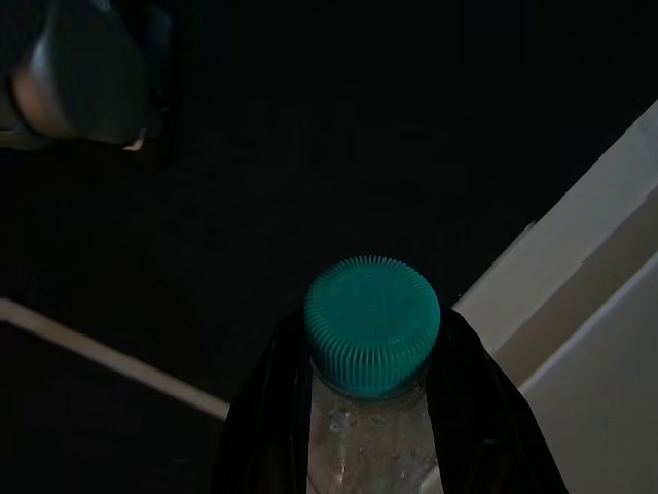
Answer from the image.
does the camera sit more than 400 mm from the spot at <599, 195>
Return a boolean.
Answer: True
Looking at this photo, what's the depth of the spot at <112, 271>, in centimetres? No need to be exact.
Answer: Approximately 55 cm.
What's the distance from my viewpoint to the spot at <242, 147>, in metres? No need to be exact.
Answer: I'd estimate 0.53 m.
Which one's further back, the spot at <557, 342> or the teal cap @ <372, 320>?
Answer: Farther: the spot at <557, 342>
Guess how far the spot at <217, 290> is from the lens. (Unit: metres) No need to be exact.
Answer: It's roughly 0.59 m from the lens.
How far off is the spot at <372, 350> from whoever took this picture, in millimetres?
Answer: It's roughly 78 mm from the lens.
